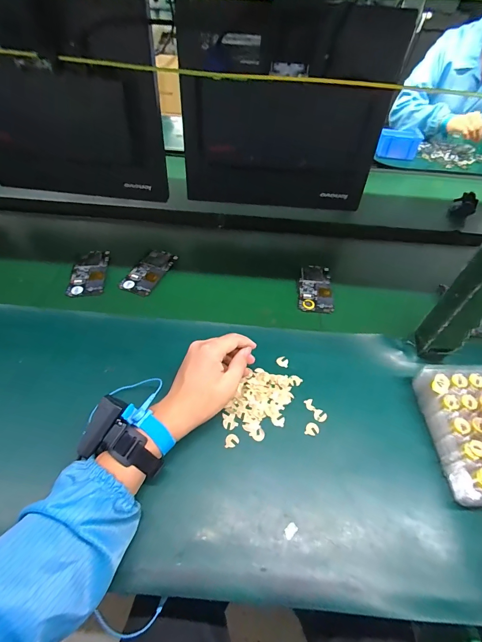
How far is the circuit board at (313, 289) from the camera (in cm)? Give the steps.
Endpoints: (315, 265), (315, 312)
Physical span ≈ 9.1 cm
Span in the image = 312 − 265 = 47 px
Focal length ≈ 330 px
Depth = focal length × physical span ÷ span in the image = 330 × 9.1 ÷ 47 = 63.9 cm
